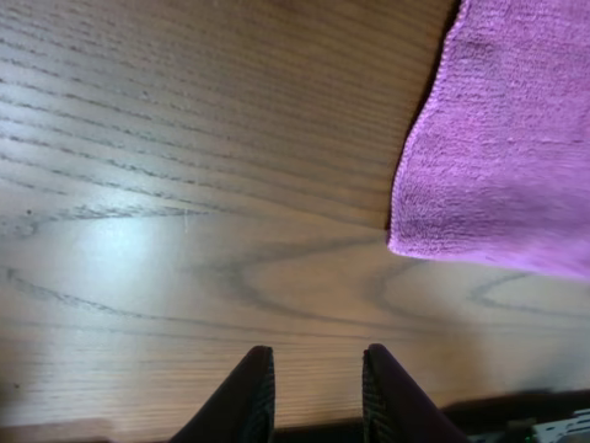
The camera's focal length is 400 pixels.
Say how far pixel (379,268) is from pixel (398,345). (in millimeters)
95 millimeters
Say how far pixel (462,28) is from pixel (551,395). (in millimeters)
485 millimeters
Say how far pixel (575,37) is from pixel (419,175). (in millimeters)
101 millimeters
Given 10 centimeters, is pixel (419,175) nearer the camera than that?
No
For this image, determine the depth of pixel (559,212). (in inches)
10.5 inches
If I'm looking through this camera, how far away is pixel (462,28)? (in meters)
0.172 meters
